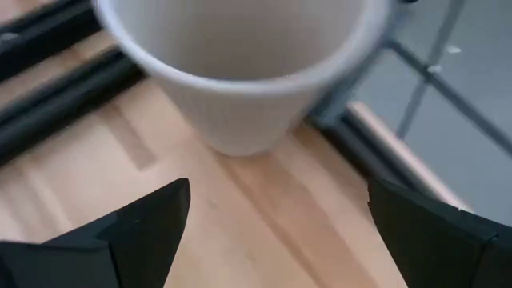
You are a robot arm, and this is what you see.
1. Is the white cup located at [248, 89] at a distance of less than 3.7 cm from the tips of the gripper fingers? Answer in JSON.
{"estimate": false}
